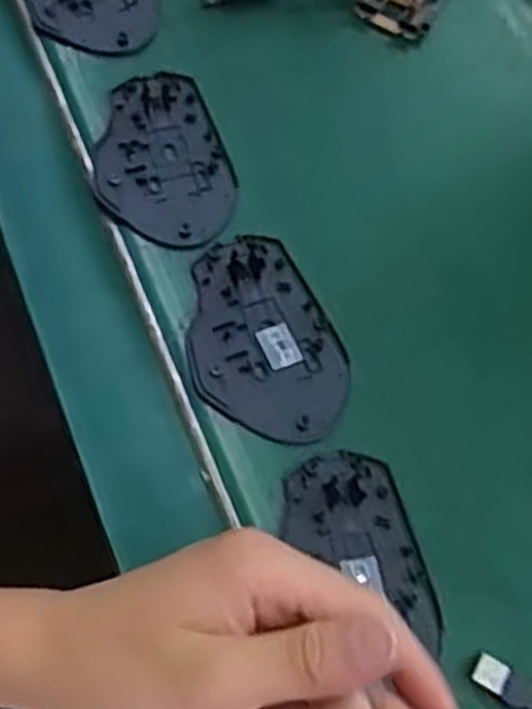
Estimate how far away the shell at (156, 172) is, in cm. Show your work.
Opposite edges: (166, 72), (167, 249)
Real size ≈ 9.6 cm
Apparent size = sqrt((167 - 166)^2 + (249 - 72)^2) = 177 px
Focal length ≈ 890 px
Depth = focal length * real size / apparent size = 890 * 9.6 / 177 = 48.3 cm
